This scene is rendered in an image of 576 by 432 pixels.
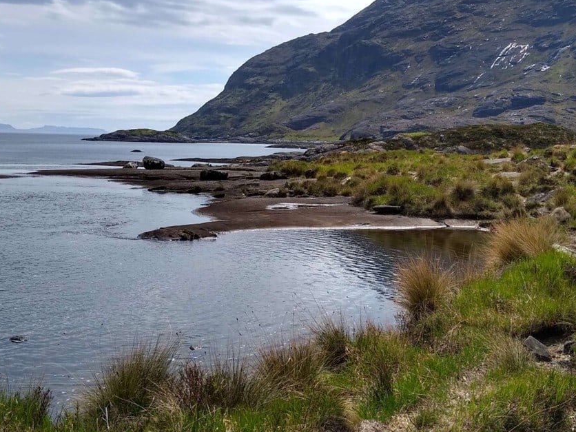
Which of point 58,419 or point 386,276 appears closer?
point 58,419

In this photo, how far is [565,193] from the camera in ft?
82.2

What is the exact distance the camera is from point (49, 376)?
9920 millimetres

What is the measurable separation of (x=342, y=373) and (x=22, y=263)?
45.2ft

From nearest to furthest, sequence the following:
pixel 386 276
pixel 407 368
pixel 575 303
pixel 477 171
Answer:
pixel 407 368 → pixel 575 303 → pixel 386 276 → pixel 477 171

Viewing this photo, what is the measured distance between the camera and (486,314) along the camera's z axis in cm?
1017

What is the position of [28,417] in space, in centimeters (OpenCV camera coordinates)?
(-297, 230, 726)

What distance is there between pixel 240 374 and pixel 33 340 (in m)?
5.89

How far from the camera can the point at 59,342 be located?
1163 cm

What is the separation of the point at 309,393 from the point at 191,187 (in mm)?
41011

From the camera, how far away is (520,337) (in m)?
9.38

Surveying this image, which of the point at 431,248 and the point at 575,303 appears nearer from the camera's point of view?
the point at 575,303

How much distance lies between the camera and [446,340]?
9.59 meters

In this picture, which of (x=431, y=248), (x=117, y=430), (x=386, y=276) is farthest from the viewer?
(x=431, y=248)

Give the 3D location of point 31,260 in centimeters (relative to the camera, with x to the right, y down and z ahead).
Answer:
(-812, 135, 1964)

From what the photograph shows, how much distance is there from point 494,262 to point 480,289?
12.0ft

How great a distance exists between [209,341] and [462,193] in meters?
22.5

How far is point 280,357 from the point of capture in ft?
27.0

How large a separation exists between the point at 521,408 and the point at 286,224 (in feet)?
72.6

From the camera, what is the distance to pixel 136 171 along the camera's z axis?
6946cm

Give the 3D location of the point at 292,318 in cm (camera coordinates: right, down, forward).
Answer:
(13, 222, 1305)

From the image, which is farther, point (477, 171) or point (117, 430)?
point (477, 171)

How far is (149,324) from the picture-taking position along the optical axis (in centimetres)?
1270
